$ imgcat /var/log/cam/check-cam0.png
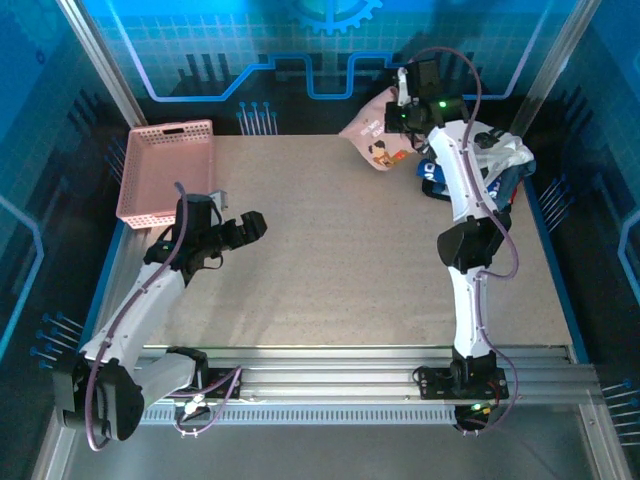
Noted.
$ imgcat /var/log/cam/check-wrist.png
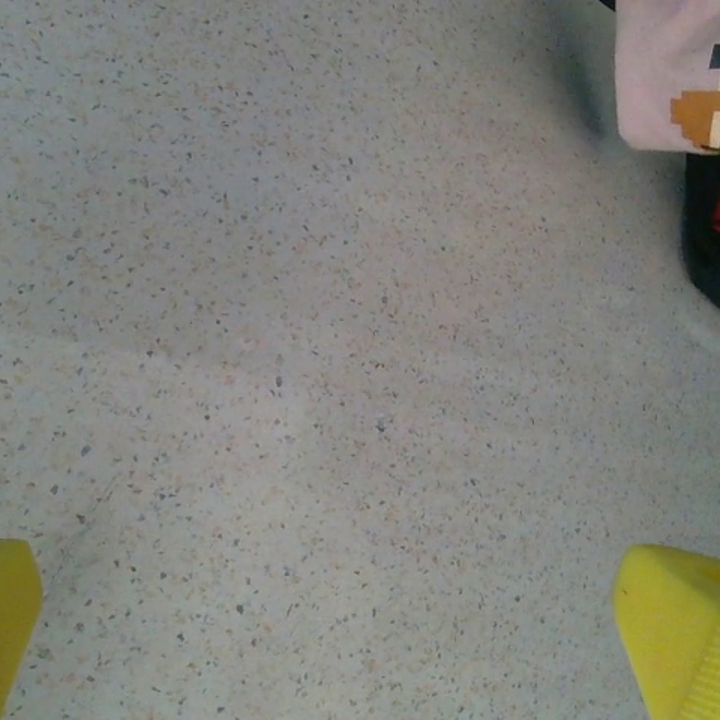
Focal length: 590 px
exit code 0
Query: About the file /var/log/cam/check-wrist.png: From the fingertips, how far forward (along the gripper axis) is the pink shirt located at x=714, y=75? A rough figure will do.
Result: 35 centimeters
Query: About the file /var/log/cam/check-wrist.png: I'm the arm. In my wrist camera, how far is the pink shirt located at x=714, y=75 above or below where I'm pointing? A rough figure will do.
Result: Up by 7 centimeters
